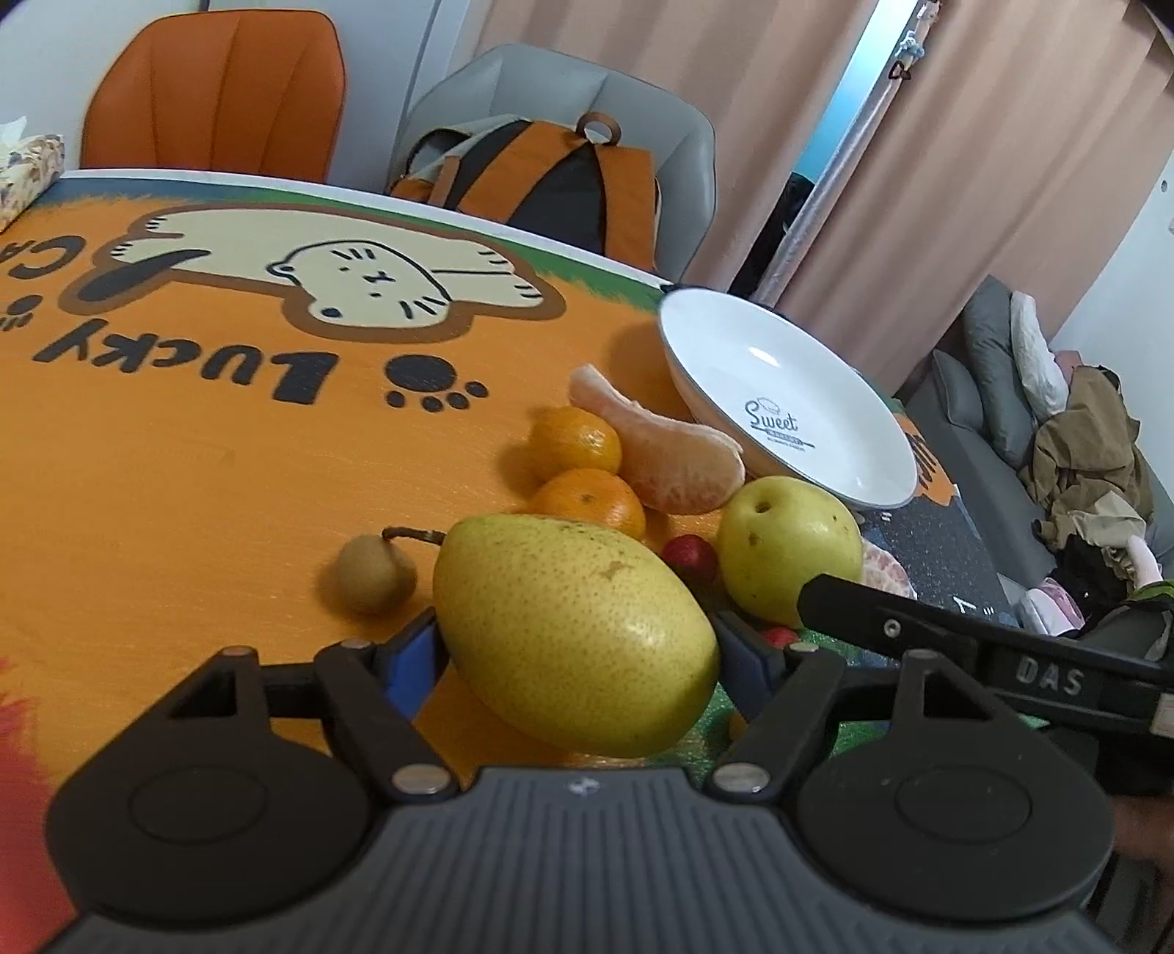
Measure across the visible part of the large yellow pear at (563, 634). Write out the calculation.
True span ~ 6.7 cm
Opposite edges: (435, 613), (718, 660)
Span in pixels = sqrt((718 - 435)**2 + (660 - 613)**2) = 287 px
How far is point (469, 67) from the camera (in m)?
0.63
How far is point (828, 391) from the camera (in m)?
0.39
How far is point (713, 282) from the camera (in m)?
1.58
